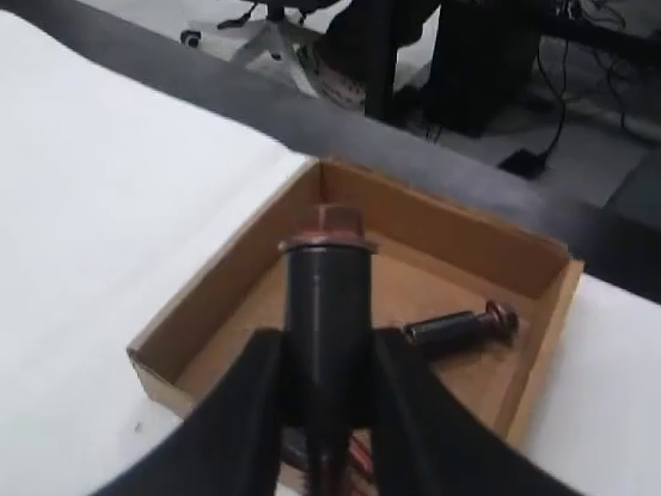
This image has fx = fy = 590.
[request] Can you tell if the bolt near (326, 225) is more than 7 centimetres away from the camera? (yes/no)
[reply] Yes.
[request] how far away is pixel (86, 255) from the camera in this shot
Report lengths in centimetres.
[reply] Somewhere near 41.4 centimetres.
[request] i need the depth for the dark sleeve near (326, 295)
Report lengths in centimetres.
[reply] Depth: 11.2 centimetres.
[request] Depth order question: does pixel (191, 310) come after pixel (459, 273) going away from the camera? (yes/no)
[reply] No.
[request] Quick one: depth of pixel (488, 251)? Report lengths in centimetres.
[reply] It's roughly 38.2 centimetres from the lens.
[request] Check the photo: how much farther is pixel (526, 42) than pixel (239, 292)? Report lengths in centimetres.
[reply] 119.8 centimetres.
